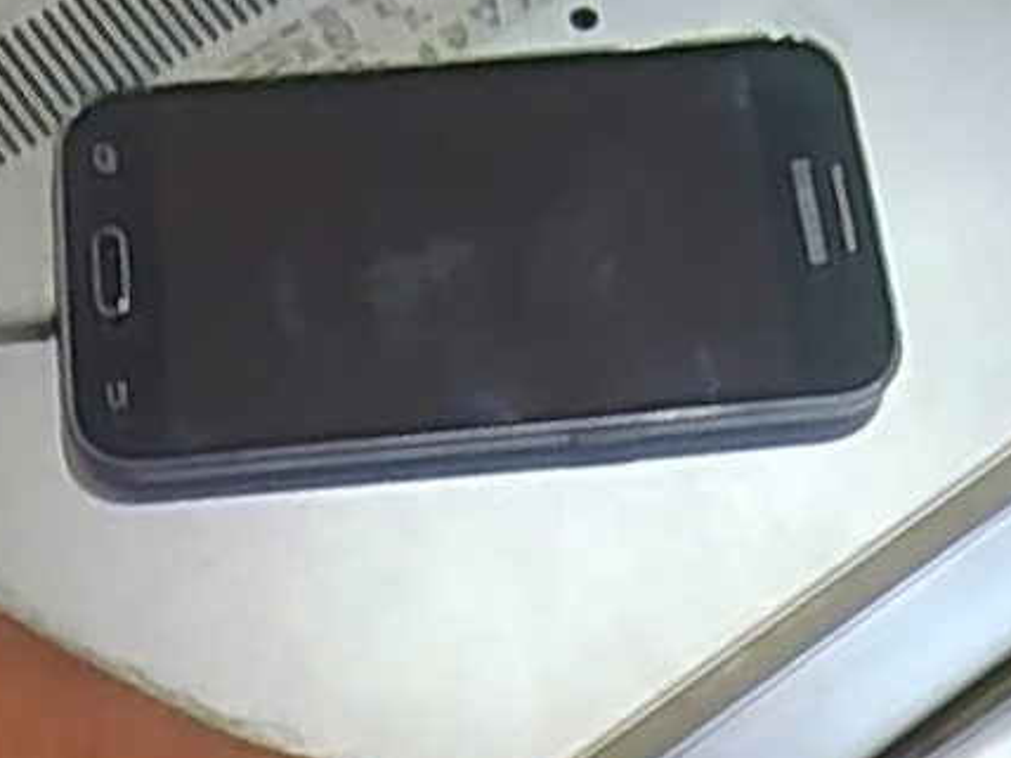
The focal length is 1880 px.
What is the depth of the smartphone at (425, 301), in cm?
30.0
